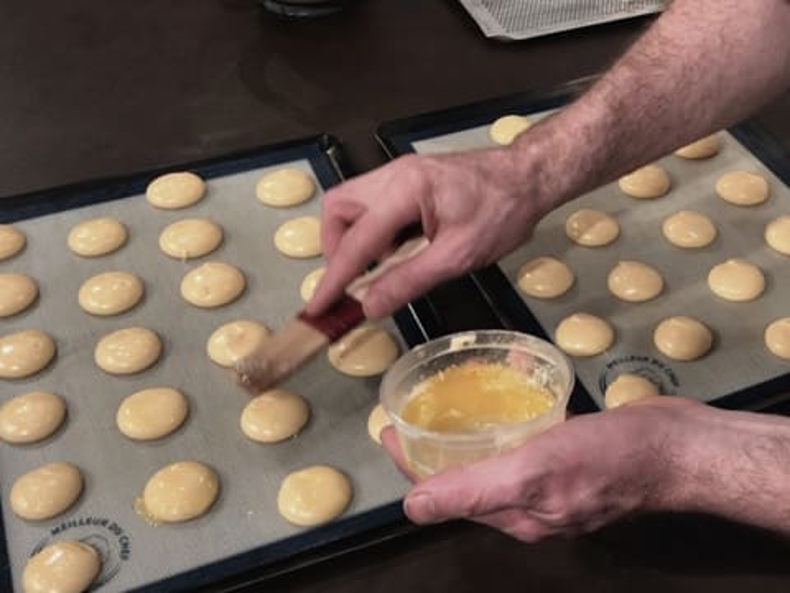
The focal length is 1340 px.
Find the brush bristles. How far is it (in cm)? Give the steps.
Position in the image: (278, 356)
Endpoints: (239, 384), (316, 330)
Apparent size = sqrt((316 - 239)^2 + (384 - 330)^2) = 94 px
Physical size ≈ 5.7 cm
Depth = focal length * physical size / apparent size = 1340 * 5.7 / 94 = 81.3 cm
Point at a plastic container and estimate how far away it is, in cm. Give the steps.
Position in the image: (481, 351)
Endpoints: (394, 424), (568, 359)
Apparent size = sqrt((568 - 394)^2 + (424 - 359)^2) = 186 px
Physical size ≈ 11.1 cm
Depth = focal length * physical size / apparent size = 1340 * 11.1 / 186 = 80.0 cm
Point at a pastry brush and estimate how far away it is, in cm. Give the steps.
Position in the image: (315, 330)
Endpoints: (242, 386), (427, 239)
Apparent size = sqrt((427 - 242)^2 + (386 - 239)^2) = 236 px
Physical size ≈ 14.3 cm
Depth = focal length * physical size / apparent size = 1340 * 14.3 / 236 = 81.2 cm
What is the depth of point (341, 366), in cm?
95.7
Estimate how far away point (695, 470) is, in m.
0.749
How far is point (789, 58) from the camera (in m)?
0.974
